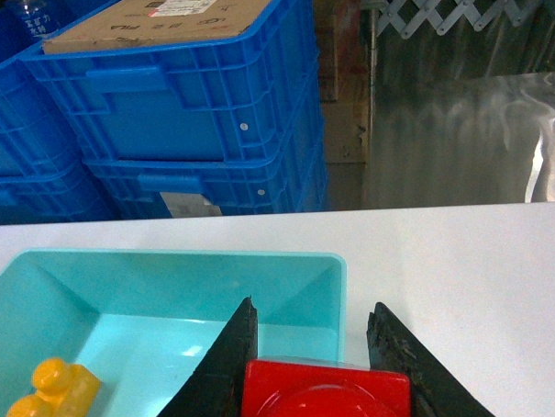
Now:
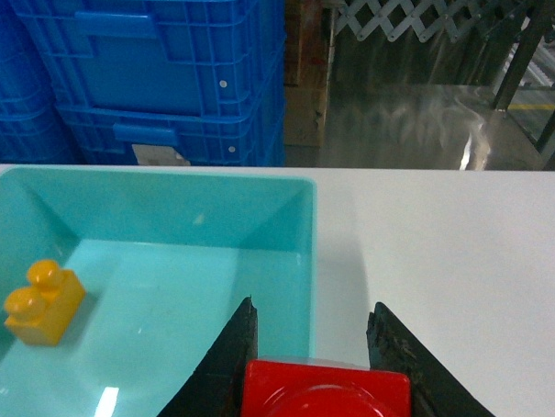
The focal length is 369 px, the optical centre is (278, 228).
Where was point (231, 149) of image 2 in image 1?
[260, 192]
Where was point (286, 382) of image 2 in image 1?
on the gripper
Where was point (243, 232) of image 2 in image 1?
[268, 308]
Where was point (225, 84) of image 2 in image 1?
[246, 127]
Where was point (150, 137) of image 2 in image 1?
[176, 186]
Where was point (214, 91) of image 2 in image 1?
[235, 135]
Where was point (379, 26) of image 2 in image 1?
[426, 20]
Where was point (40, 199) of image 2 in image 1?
[56, 279]
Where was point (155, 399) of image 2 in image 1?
out of view
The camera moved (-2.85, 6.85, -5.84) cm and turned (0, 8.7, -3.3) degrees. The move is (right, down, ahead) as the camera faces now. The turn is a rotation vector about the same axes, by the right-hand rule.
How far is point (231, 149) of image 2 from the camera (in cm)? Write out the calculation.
In image 1: (260, 192)
Lens distortion: small
Corrected for the turn = (260, 192) rotated by (0, -8.7, 3.3) degrees = (205, 189)
Shift in y = 189 - 149 = 40 px
Pixels from centre = 189 - 228 = -39 px
Depth = (focal length * move down - pixels from centre * move ahead) / shift = (369 * 6.85 - (-39) * (-5.84)) / 40 = (2527.65 - 227.76) / 40 = 2299.89 / 40 = 57.5 cm
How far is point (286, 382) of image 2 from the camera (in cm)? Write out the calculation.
In image 1: it moves with the camera, so can't triangulate
Estimated depth ≈ 7.2 cm
